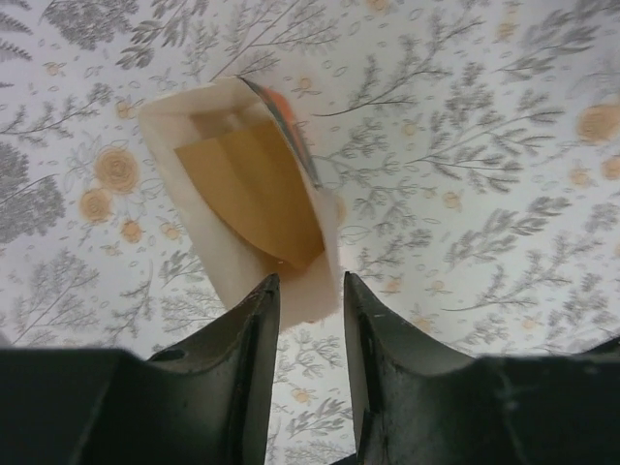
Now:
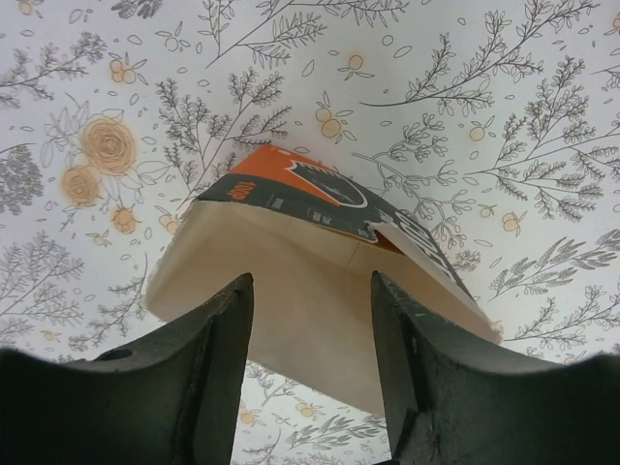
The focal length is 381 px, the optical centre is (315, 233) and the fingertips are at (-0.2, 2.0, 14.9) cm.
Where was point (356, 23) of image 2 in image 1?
[302, 54]
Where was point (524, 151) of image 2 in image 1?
[450, 139]
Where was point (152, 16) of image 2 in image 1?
[147, 66]
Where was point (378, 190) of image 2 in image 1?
[337, 184]
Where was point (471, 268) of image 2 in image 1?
[425, 245]
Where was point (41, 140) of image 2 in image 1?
[63, 171]
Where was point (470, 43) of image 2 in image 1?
[391, 59]
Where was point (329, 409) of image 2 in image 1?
[321, 392]
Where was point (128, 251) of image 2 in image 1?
[135, 258]
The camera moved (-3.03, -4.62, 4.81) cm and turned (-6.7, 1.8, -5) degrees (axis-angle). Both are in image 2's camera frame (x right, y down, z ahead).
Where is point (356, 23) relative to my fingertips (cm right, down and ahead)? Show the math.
In image 1: (302, 54)
Lens distortion: small
With the camera's turn undone = (302, 54) rotated by (6.7, -1.8, 5) degrees = (307, -5)
Disparity in x = 307 − 356 = -49 px
Pixels from centre = 307 − 315 = -8 px
Depth = (focal length × move right − pixels from centre × move ahead) ÷ disparity = (381 × (-3.03) − (-8) × 4.81) ÷ (-49) = (-1154.43 − (-38.48)) ÷ (-49) = -1115.95 ÷ (-49) = 22.8 cm
Right of the camera = (x − centre x) × depth ÷ focal length = (356 − 315) × 22.8 ÷ 381 = 2.5 cm
Down from the camera = (y − centre y) × depth ÷ focal length = (23 − 233) × 22.8 ÷ 381 = -12.6 cm
Offset = (right, down, depth) − fingertips = (2.5, -12.6, 22.8) − (-0.2, 2.0, 14.9) = (2.7, -14.6, 7.9) cm
Between the fingers? no
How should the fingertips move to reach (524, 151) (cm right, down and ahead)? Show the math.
In image 1: (450, 139)
Lens distortion: small
With the camera's turn undone = (450, 139) rotated by (6.7, -1.8, 5) degrees = (451, 104)
Disparity in x = 451 − 524 = -73 px
Pixels from centre = 451 − 315 = 136 px
Depth = (focal length × move right − pixels from centre × move ahead) ÷ disparity = (381 × (-3.03) − 136 × 4.81) ÷ (-73) = (-1154.43 − 654.16) ÷ (-73) = -1808.59 ÷ (-73) = 24.8 cm
Right of the camera ≈ 13.8 cm
Down from the camera ≈ -5.4 cm
Offset = (right, down, depth) − fingertips = (13.8, -5.4, 24.8) − (-0.2, 2.0, 14.9) = (14.0, -7.4, 9.9) cm
Between the fingers? no
